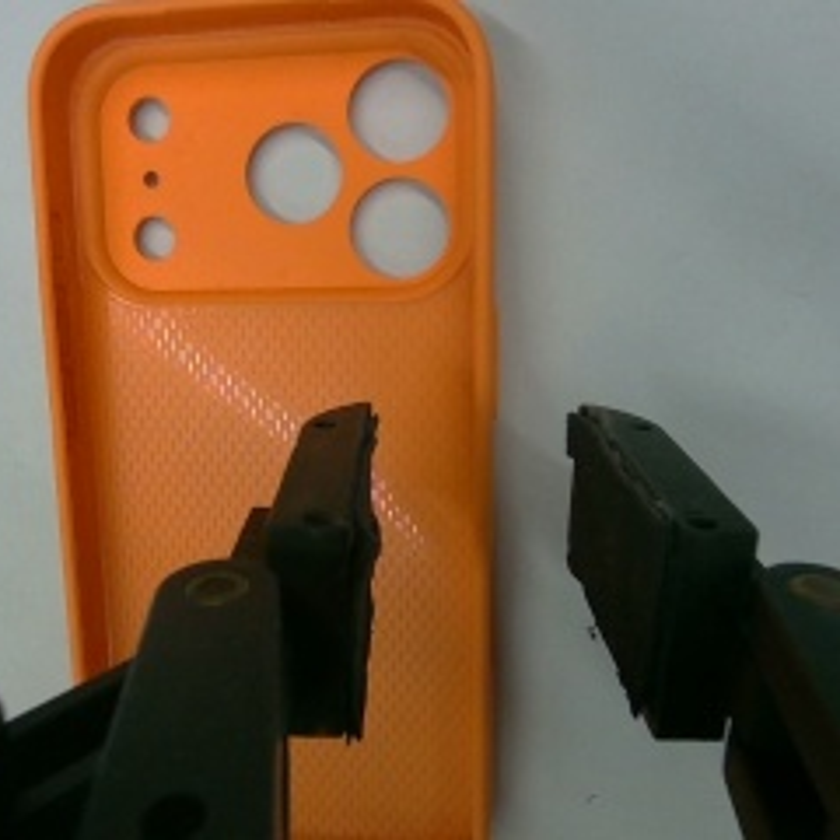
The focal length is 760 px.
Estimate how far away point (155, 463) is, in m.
0.139
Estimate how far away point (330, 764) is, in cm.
14.3
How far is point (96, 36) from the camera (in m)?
0.125
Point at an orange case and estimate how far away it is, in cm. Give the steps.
Position in the image: (246, 334)
Endpoints: (54, 421), (491, 416)
Apparent span = sqrt((491 - 54)**2 + (421 - 416)**2) = 437 px
True span ~ 7.6 cm
Depth = focal length * true span / apparent span = 760 * 7.6 / 437 = 13.2 cm
